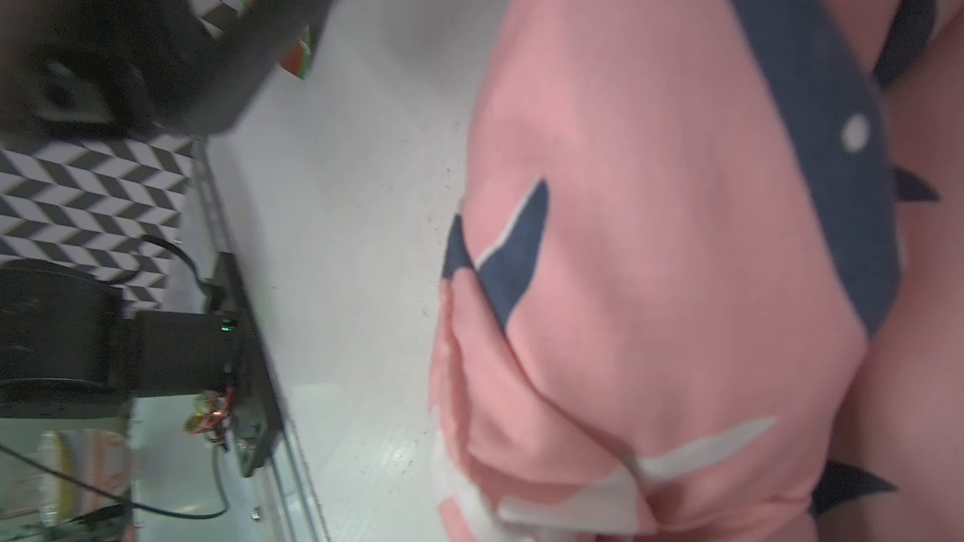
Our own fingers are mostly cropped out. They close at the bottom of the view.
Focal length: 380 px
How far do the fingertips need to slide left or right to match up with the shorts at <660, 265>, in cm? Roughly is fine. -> right: 2 cm
